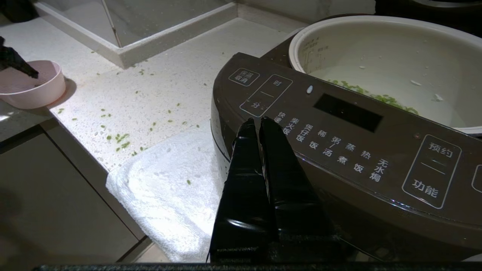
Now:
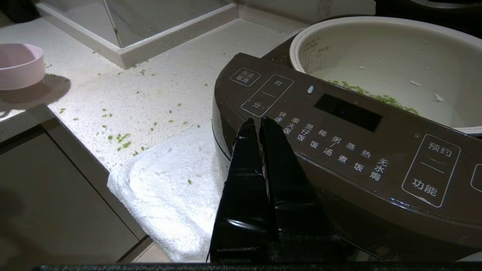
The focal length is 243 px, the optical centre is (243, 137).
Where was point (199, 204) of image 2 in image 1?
[198, 205]
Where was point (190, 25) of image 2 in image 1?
[189, 24]
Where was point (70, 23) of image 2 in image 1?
[68, 23]
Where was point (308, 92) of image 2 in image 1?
[308, 91]
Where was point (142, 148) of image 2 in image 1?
[141, 148]
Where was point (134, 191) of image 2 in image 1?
[133, 191]
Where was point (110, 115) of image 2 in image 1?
[109, 115]
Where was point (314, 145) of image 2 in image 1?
[314, 146]
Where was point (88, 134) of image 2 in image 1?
[87, 134]
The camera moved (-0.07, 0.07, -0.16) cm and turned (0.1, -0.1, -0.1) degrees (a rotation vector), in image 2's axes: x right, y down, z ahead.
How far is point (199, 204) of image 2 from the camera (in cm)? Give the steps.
Match in image 1: (198, 205)
Lens distortion: small
With the camera's turn undone = (198, 205) rotated by (-0.1, 0.1, 0.1) degrees = (198, 205)
Shift in x = 198 − 199 = -1 px, too small to triangulate
Estimated depth ≈ 33.1 cm
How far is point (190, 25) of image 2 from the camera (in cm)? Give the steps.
Match in image 1: (189, 24)
Lens distortion: small
With the camera's turn undone = (189, 24) rotated by (-0.1, 0.1, 0.1) degrees = (190, 24)
Shift in y = 24 − 25 = -1 px, too small to triangulate
Estimated depth ≈ 65.6 cm
